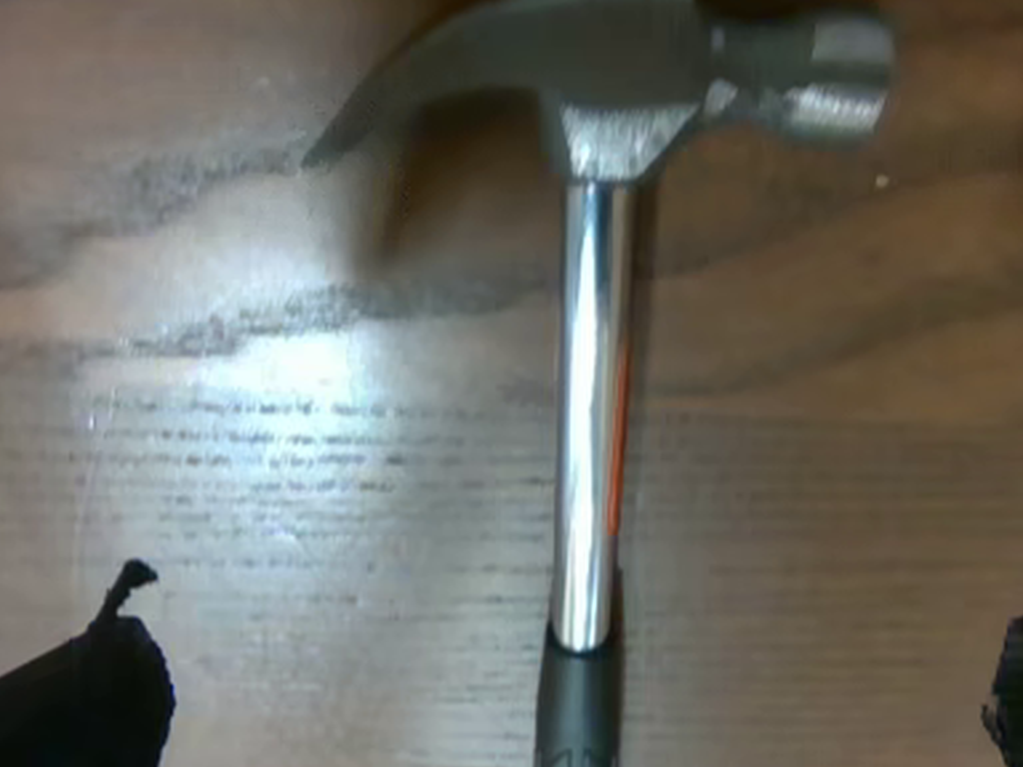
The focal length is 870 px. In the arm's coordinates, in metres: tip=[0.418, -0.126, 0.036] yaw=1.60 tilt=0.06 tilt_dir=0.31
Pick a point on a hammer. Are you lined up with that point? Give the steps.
Hammer: at (643, 70)
Going straight down, the gripper lands at: (569, 477)
Gap right in the image: about 0.009 m
Gap up in the image: about 0.061 m
Image right, in the arm's axes = (cos(yaw), sin(yaw)) = (cos(1.60), sin(1.60)) = (-0.029, 1.000)
Image up, in the arm's axes = (-sin(yaw), cos(yaw)) = (-1.000, -0.029)
Move = gap right * image right + gap up * image up = 0.009 * (-0.029, 1.000) + 0.061 * (-1.000, -0.029) = (-0.061, 0.007) m
New position = tip + move = (0.418, -0.126) + (-0.061, 0.007) = (0.357, -0.119) m
Length of the move = sqrt((-0.061)^2 + 0.007^2) = 0.061 m
Lined up (within 0.02 m)? 0.061 >= 0.02, so no
